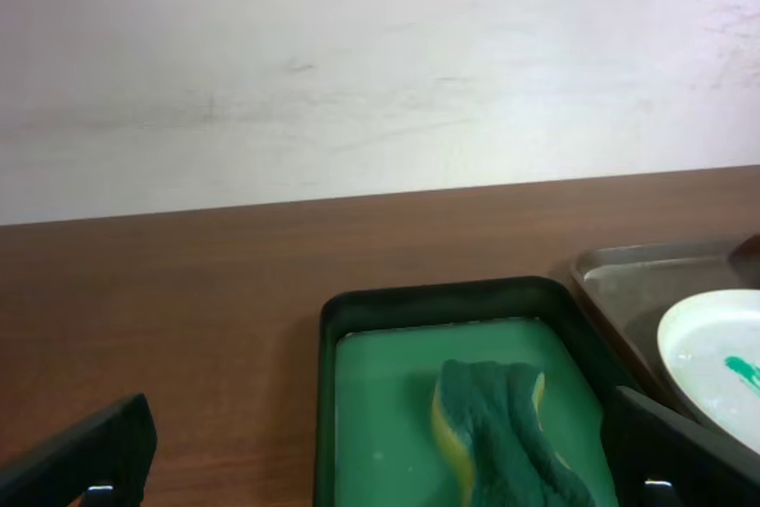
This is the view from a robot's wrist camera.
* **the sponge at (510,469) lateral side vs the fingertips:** Right
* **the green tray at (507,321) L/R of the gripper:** Right
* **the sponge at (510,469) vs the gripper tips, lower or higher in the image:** Lower
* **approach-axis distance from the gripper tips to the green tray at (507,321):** 24.0 centimeters
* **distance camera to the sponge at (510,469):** 23.4 centimeters
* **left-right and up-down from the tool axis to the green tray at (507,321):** Right 10.3 centimeters, then down 14.1 centimeters
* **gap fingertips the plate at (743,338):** 36.8 centimeters
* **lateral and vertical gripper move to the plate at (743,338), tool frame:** Right 27.3 centimeters, then down 13.4 centimeters
